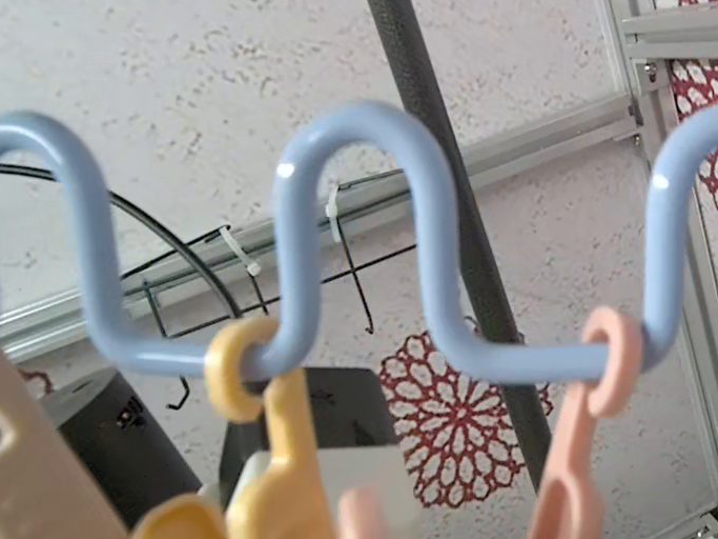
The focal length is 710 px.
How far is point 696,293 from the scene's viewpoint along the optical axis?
0.605 meters

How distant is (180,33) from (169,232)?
5.40 inches

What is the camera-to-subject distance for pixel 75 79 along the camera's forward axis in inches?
22.54

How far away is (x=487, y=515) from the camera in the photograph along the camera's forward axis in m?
0.675

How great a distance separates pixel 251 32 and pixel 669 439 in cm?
51.5

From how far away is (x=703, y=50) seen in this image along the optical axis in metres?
0.427

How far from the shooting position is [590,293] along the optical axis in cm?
62.7

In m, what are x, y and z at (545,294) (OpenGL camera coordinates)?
(0.171, -0.021, -0.626)

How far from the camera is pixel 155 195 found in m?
0.595

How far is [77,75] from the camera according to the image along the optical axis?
57.2 cm

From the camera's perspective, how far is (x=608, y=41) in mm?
568

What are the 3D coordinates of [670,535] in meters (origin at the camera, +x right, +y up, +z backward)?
(0.308, -0.249, -0.657)

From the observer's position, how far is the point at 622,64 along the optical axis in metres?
0.565

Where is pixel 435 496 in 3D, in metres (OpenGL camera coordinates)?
(0.077, -0.194, -0.669)
